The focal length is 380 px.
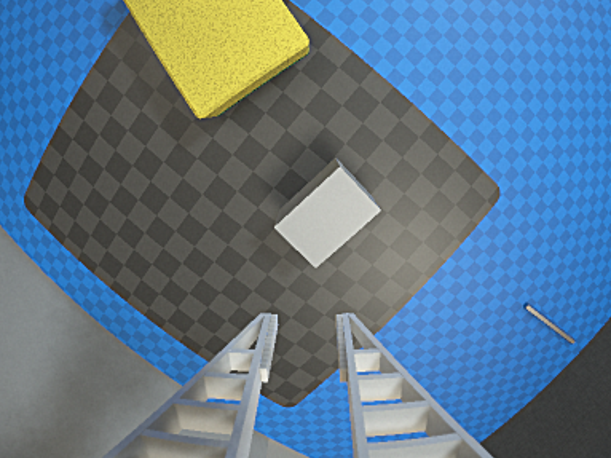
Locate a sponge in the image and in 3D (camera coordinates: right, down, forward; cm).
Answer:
[208,10], at (-5.4, -11.4, 17.6)

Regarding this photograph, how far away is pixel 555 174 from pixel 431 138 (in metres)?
0.108

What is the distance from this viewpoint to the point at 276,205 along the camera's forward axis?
0.251 metres

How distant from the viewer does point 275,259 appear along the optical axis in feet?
0.865

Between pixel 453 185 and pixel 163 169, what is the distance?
0.648ft

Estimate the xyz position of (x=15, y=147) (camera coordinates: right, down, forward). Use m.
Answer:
(-0.235, -0.055, 0.242)

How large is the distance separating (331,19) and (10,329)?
63.2cm

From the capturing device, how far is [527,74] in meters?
0.220

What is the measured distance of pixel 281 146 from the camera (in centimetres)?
23.9

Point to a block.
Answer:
[326, 213]

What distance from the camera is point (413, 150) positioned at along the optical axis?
238 millimetres

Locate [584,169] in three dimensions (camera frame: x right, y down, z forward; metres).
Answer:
(0.218, -0.038, 0.241)

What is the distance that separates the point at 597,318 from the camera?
28.5 centimetres

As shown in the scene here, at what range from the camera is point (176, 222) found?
0.257m

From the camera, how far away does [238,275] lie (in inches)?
10.56
